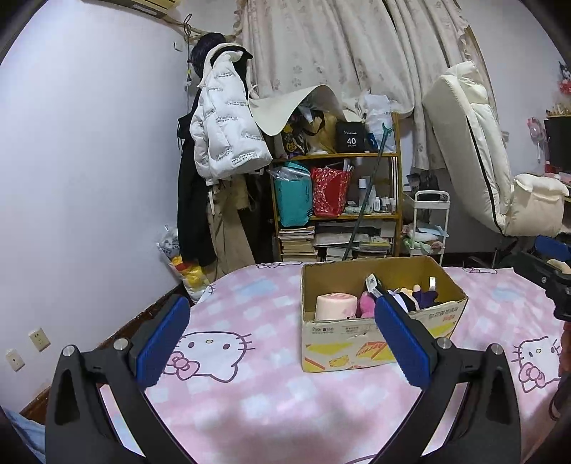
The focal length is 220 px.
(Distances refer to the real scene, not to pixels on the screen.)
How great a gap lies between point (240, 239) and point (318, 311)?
918 mm

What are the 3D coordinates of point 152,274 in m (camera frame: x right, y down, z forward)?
(-0.726, 0.235, 1.058)

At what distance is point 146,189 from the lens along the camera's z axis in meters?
1.01

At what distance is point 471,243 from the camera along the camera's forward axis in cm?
115.6

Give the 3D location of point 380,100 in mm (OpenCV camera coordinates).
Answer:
(511, -688, 920)

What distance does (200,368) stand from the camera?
0.947 feet

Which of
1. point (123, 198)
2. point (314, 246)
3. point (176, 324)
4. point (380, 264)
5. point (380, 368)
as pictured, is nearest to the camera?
point (176, 324)

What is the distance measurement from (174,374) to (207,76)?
4.017 ft

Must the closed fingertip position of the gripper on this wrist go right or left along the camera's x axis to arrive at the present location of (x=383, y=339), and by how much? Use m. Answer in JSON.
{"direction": "right", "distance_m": 0.129}

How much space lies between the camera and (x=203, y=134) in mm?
861

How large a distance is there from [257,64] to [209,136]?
2.471ft

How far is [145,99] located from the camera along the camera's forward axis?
0.91 metres

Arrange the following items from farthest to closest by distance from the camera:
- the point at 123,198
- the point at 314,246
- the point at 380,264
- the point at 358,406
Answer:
the point at 314,246
the point at 123,198
the point at 380,264
the point at 358,406

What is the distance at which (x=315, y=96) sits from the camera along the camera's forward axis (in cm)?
100.6

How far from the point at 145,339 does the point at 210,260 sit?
1.11m

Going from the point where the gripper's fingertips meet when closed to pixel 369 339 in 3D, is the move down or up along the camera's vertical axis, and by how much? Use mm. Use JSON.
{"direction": "down", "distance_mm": 100}

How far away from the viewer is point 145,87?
0.88 m

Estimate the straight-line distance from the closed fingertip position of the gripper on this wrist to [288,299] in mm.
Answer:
348

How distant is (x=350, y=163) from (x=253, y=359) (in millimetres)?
1061

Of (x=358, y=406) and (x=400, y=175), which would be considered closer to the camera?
(x=358, y=406)

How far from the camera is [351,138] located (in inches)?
39.63

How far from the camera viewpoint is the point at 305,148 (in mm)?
1120

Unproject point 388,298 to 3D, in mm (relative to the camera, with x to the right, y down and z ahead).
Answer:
(53, 33, 99)

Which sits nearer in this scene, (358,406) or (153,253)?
(358,406)

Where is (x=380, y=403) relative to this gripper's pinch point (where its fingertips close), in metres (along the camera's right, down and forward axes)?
(0.128, 0.189, 0.070)

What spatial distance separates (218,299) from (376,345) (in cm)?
38.3

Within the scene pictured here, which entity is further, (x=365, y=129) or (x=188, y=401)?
(x=365, y=129)
